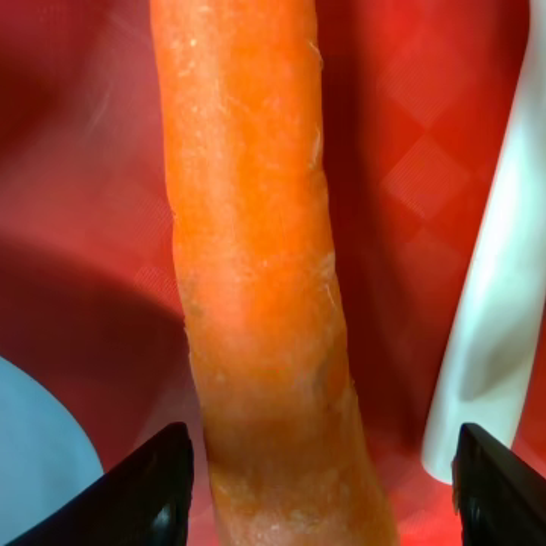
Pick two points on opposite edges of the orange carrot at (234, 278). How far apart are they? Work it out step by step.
Physical span ≈ 2.4 cm
Edges: (178, 287), (336, 263)
Span in pixels = √((336 - 178)² + (287 - 263)²) = 160 px
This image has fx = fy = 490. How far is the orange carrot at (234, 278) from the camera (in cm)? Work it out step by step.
Depth = focal length × physical span / span in pixels = 490 × 2.4 / 160 = 7.3 cm
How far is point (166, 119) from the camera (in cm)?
6.8
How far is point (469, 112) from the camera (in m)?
0.081
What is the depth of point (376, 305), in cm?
9.8
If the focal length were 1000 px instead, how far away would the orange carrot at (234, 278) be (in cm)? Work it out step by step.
Depth = focal length × physical span / span in pixels = 1000 × 2.4 / 160 = 15.0 cm
